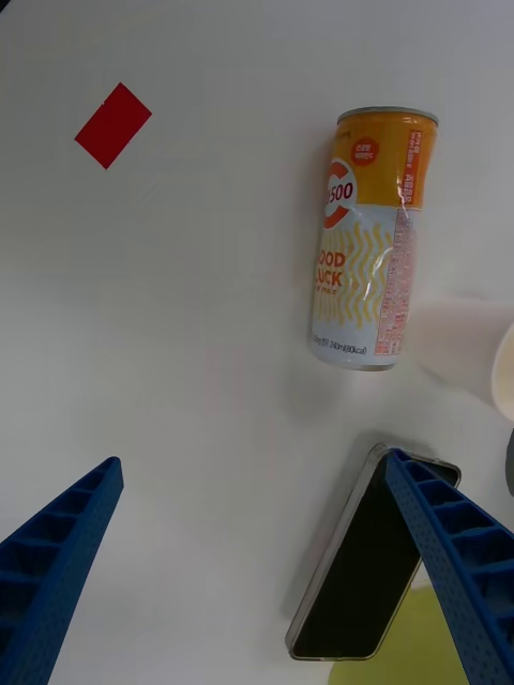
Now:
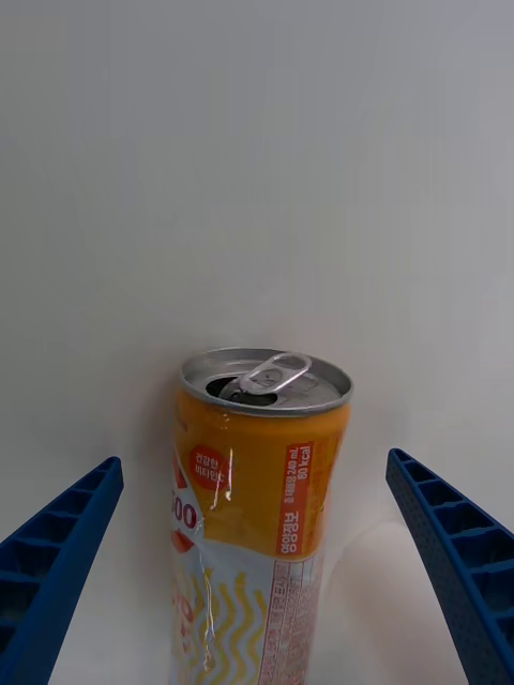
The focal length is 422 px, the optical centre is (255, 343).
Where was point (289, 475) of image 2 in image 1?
[410, 149]
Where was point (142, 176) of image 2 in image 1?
[318, 11]
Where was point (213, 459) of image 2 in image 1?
[367, 145]
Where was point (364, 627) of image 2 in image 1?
[434, 338]
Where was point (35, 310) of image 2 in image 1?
[259, 84]
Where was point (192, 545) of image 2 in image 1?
[347, 211]
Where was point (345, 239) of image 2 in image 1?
[423, 70]
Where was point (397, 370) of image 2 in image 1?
[453, 172]
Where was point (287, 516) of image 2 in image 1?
[407, 176]
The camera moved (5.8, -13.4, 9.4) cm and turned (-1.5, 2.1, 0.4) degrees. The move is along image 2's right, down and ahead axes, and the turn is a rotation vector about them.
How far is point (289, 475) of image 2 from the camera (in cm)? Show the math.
Same point in image 1: (410, 149)
Lens distortion: small
With the camera's turn undone = (410, 149) rotated by (1.5, -2.1, -0.4) degrees = (393, 137)
Disparity in y = 137 − 475 = -338 px
Pixels from centre = 137 − 343 = -206 px
Depth = (focal length × move down − pixels from centre × move ahead) / disparity = (422 × (-13.4) − (-206) × 9.4) / (-338) = (-5654.8 − (-1936.4)) / (-338) = -3718.4 / (-338) = 11.0 cm
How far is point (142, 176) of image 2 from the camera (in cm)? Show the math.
Same point in image 1: (318, 11)
Lens distortion: too large to triangulate
Estimated depth ≈ 12.5 cm
